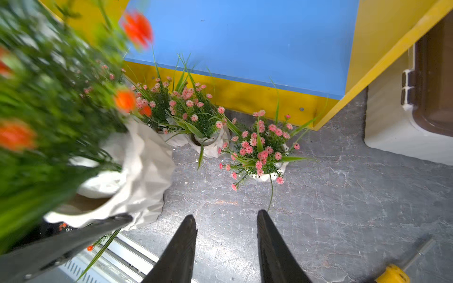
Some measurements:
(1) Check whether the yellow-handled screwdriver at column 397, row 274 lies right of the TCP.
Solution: Yes
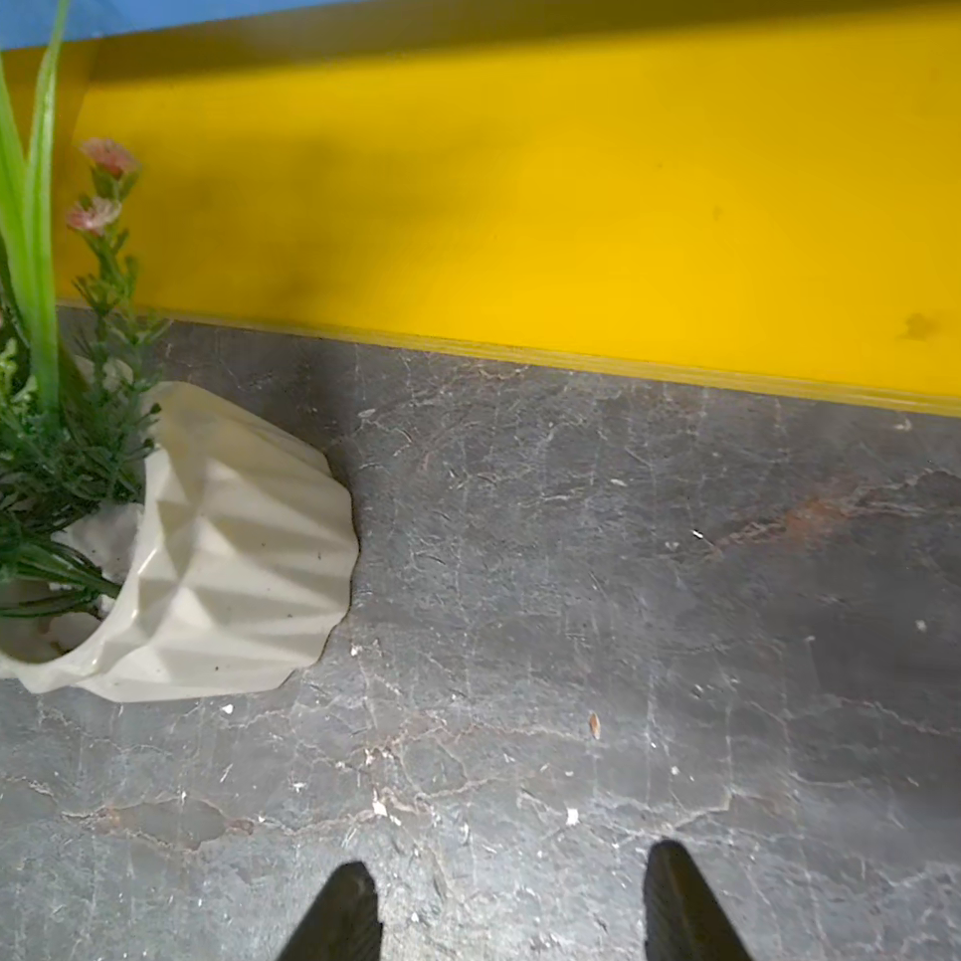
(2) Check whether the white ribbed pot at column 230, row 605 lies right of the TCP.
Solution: No
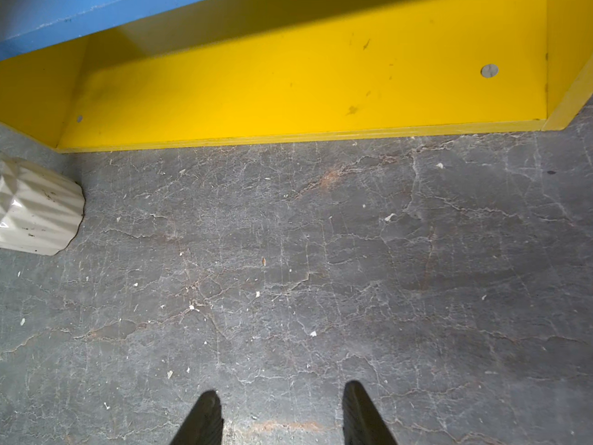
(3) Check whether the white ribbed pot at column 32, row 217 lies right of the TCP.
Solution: No
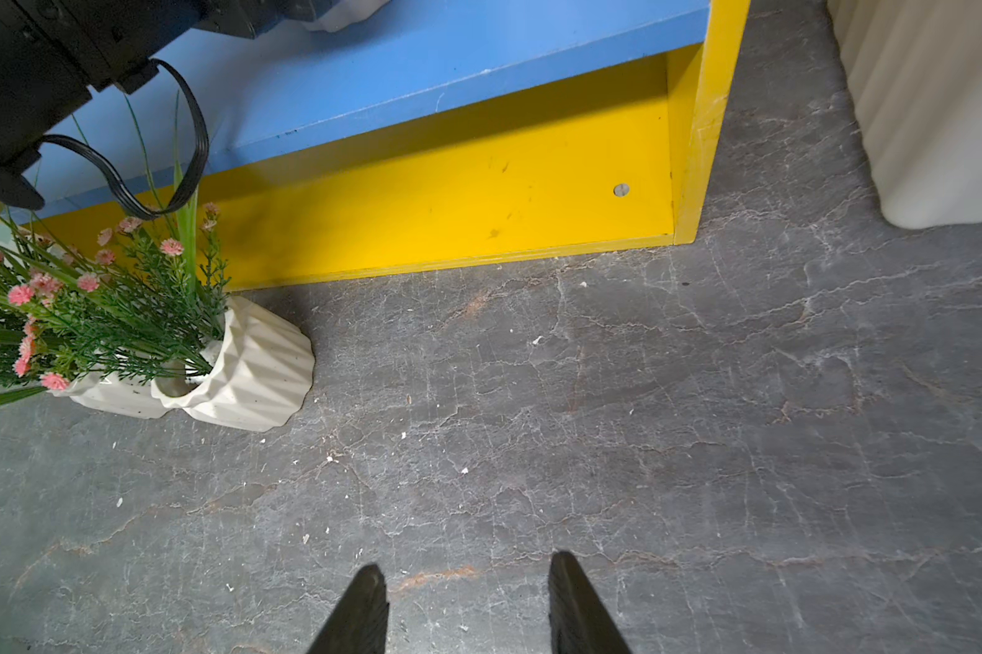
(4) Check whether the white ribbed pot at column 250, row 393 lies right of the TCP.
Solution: No
